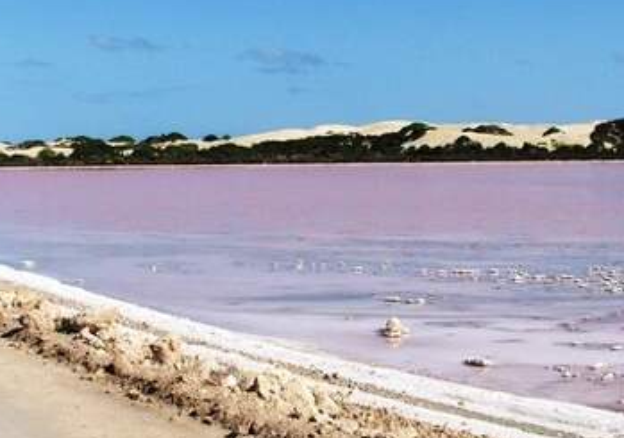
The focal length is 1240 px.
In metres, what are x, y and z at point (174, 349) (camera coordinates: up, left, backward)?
(-1.03, 1.09, -9.79)

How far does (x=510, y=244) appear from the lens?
878 inches

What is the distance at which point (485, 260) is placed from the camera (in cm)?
1946

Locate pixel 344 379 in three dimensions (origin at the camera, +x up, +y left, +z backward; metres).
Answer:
(-1.27, -0.25, -9.81)

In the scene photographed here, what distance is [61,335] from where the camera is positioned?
11.0 meters

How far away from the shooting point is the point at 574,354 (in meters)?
10.9

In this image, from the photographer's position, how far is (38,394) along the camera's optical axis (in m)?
8.46

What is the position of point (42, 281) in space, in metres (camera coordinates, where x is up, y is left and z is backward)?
(-0.87, 3.77, -17.31)

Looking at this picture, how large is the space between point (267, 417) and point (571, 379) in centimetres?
322

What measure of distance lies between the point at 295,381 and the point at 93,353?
208cm

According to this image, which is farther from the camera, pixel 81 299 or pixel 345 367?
pixel 81 299

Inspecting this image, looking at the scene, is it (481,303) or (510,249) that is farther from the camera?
(510,249)

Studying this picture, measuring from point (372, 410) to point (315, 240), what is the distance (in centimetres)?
1548

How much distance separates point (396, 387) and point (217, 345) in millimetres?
2438

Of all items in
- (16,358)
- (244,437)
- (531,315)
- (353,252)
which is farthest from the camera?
(353,252)

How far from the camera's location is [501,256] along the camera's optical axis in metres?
19.9

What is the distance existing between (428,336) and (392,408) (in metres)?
3.41

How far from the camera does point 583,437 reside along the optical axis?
793 cm

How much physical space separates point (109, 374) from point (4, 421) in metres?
1.70

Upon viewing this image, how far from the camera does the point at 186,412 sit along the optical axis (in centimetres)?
795

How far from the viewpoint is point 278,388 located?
27.2 feet

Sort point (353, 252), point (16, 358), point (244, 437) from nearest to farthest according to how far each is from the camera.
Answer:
point (244, 437) → point (16, 358) → point (353, 252)

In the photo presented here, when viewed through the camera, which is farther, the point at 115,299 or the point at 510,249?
the point at 510,249
